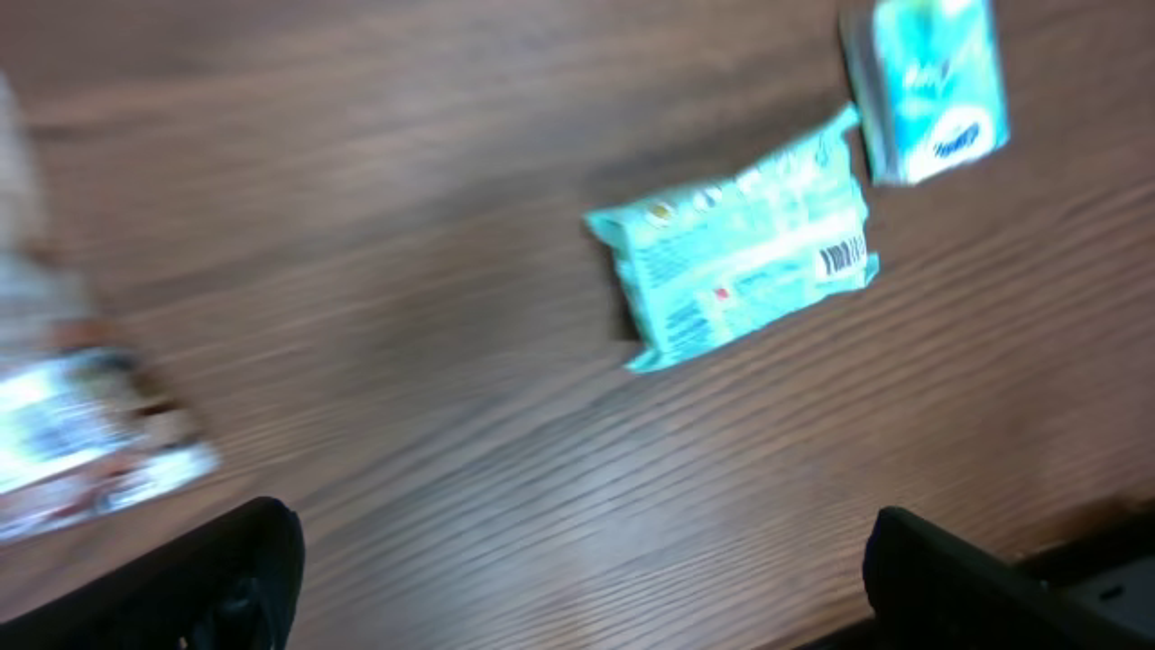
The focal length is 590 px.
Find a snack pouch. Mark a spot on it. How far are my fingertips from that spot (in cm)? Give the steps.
Where the fingertips would meet: at (572, 534), depth ~ 9.5 cm
Snack pouch: at (740, 246), depth ~ 24.2 cm
Forward = object depth - fingertip depth = 24.2 - 9.5 = 14.7 cm
Right of the fingertips ~ 6.8 cm
Down from the fingertips ~ -6.7 cm
Straight-line distance = sqrt(forward**2 + right**2 + down**2) = sqrt(14.7**2 + 6.8**2 + (-6.7)**2) = 17.5 cm
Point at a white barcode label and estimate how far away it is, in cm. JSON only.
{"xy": [840, 260], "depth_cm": 25.3}
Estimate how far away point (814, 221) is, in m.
0.247
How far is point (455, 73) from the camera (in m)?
0.233
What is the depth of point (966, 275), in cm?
29.1
